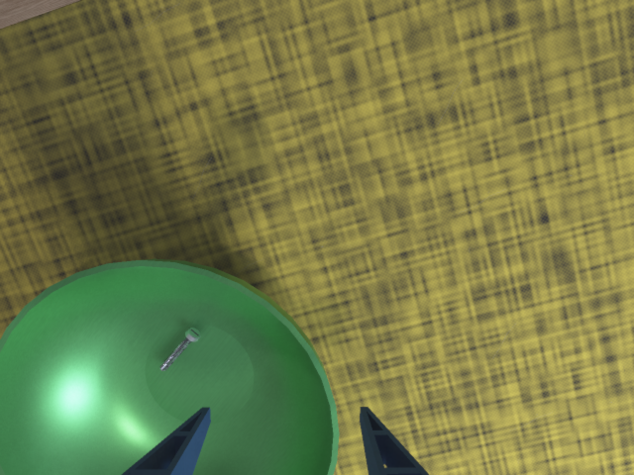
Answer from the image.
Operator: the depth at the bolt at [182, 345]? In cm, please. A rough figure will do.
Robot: 21cm.
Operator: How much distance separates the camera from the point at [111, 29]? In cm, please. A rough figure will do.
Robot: 19cm.
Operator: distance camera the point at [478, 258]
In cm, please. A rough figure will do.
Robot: 21cm.
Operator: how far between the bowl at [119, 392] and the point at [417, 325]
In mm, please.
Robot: 206mm.
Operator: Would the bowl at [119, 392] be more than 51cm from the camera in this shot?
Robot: No.
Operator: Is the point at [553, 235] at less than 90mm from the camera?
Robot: No.
